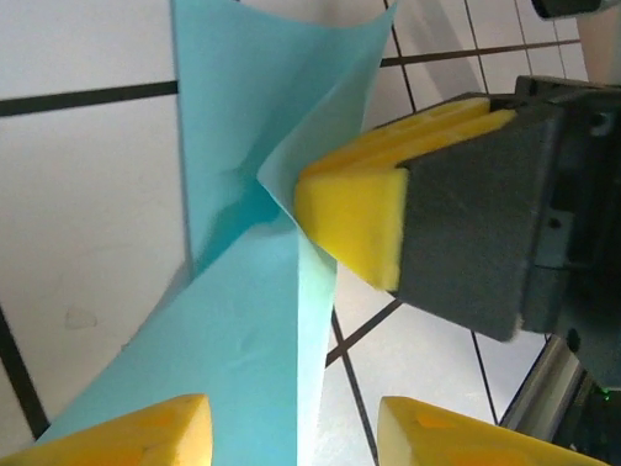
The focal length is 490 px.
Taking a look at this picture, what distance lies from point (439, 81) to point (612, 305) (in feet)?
0.581

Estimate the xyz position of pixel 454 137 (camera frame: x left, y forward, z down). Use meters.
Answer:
(-0.037, 0.127, -0.024)

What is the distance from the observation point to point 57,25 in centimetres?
11.5

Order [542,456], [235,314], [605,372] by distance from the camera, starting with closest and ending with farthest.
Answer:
[542,456]
[605,372]
[235,314]

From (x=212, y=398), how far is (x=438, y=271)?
7.0 cm

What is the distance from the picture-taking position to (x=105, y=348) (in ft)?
0.376

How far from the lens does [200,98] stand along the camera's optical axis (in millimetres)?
145

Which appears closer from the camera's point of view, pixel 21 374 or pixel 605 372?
pixel 21 374

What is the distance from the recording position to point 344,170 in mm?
135

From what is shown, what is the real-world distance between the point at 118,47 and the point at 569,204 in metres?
0.124

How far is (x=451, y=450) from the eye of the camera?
0.231ft

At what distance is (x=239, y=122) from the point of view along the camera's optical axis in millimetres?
156

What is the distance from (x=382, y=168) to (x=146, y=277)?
0.067 meters

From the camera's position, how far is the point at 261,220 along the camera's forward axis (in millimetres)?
158

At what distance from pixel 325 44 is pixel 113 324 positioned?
0.133 metres

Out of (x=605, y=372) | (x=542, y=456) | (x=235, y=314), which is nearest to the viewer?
(x=542, y=456)

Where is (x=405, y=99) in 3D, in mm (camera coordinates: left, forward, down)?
(-46, 238, -64)

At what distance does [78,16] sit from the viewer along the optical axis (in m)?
0.120

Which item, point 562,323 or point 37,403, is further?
point 562,323

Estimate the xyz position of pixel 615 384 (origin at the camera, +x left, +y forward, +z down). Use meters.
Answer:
(-0.075, 0.122, 0.037)

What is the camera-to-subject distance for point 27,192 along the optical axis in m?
0.106

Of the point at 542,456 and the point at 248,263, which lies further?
the point at 248,263

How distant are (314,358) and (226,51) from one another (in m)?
0.105
